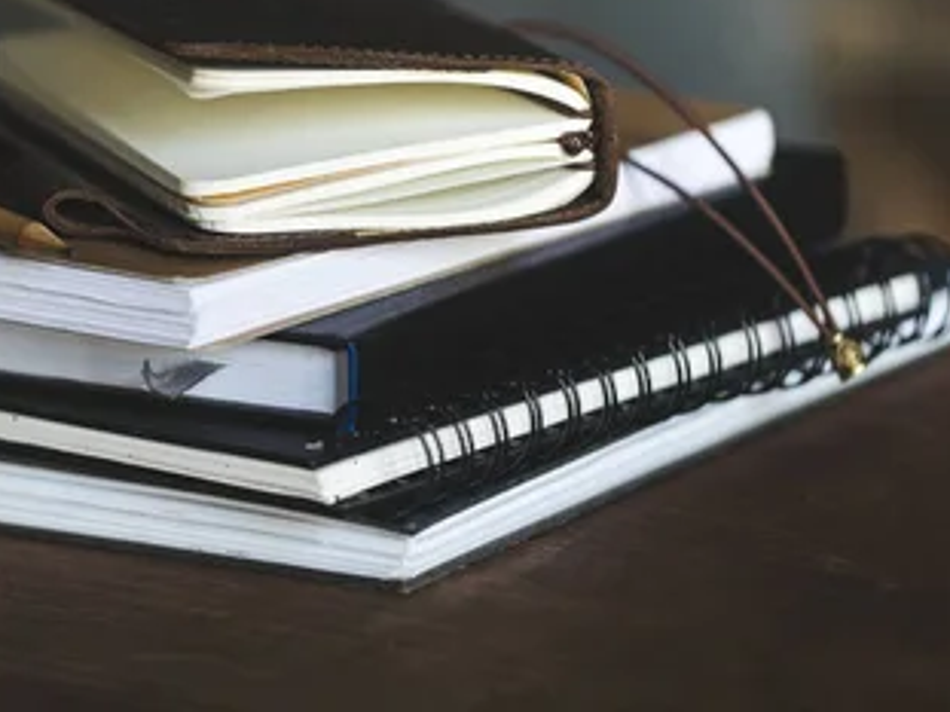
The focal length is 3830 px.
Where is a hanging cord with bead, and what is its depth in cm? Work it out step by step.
Pixel: (685, 114)
Edge pixels: (557, 22), (862, 368)
Size in pixels = √((862 - 557)² + (368 - 22)²) = 461 px
True size ≈ 8.6 cm
Distance from the camera = focal length × true size / size in pixels = 3830 × 8.6 / 461 = 71.4 cm
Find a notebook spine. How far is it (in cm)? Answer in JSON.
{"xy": [685, 371], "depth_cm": 69.6}
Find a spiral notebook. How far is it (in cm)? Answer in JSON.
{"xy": [465, 459], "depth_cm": 65.5}
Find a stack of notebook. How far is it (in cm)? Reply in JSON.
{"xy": [288, 273], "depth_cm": 64.9}
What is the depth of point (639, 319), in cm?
70.5
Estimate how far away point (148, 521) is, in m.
0.665
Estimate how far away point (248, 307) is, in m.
0.643
